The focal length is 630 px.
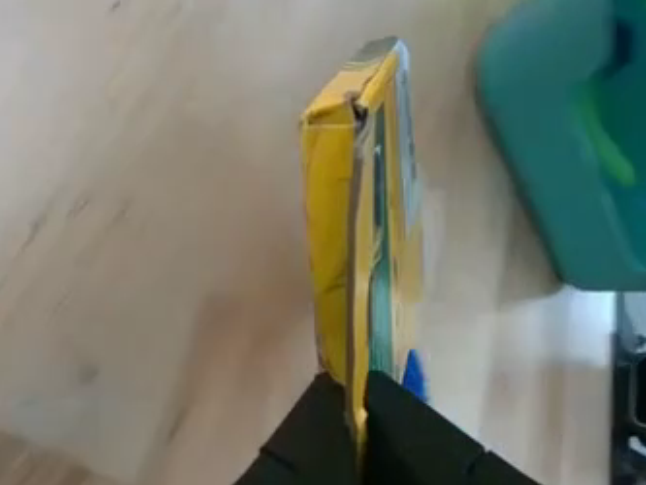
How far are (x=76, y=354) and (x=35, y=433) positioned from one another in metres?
0.016

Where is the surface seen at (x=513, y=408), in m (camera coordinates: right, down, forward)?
(0.079, 0.069, 0.260)

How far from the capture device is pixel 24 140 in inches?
4.64

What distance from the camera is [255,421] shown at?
0.488ft

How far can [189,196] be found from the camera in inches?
5.79

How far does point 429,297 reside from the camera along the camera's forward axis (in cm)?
22.3

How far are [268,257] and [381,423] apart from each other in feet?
0.280

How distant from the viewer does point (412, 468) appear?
71 mm

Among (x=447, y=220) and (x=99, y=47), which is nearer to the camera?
(x=99, y=47)

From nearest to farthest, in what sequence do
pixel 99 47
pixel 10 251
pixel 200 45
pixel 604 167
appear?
pixel 10 251 → pixel 99 47 → pixel 200 45 → pixel 604 167

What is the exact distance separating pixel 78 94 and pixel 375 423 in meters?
0.091

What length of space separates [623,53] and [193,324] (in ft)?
0.921

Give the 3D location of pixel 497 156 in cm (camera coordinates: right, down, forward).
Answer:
(7.9, -3.9, 29.2)

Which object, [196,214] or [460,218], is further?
[460,218]

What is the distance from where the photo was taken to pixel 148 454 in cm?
12.4

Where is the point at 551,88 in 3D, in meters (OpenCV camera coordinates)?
(0.091, -0.061, 0.258)

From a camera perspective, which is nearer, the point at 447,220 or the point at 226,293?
the point at 226,293

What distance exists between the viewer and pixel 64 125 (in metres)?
0.125

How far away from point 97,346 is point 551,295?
0.249 metres

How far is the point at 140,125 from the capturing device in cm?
14.0

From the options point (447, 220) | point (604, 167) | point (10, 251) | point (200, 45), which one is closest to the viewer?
point (10, 251)

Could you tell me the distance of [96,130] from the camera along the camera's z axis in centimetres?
13.1
